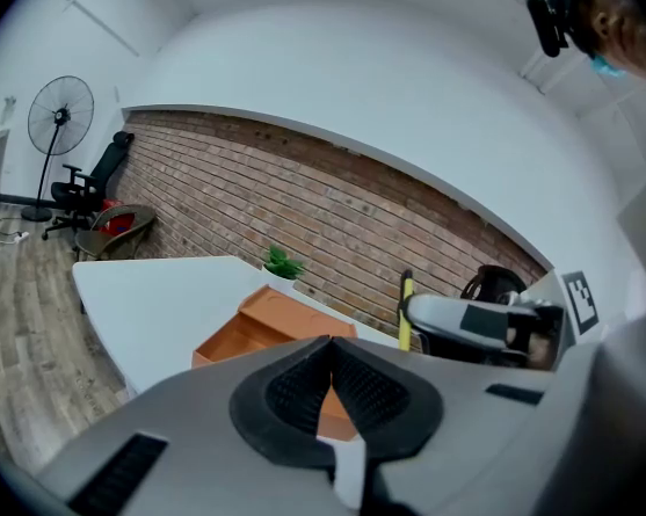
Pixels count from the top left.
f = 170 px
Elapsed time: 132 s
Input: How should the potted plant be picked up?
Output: Gently, by its pot, keeping it upright
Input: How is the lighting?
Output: Bright and even
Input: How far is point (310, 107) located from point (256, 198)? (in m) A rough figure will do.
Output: 0.53
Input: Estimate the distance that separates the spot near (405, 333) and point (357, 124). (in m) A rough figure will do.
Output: 0.84
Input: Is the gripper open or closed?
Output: Slightly open, nearly closed at the tips
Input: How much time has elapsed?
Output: 132 seconds have elapsed.
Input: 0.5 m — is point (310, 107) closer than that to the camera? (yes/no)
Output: No.
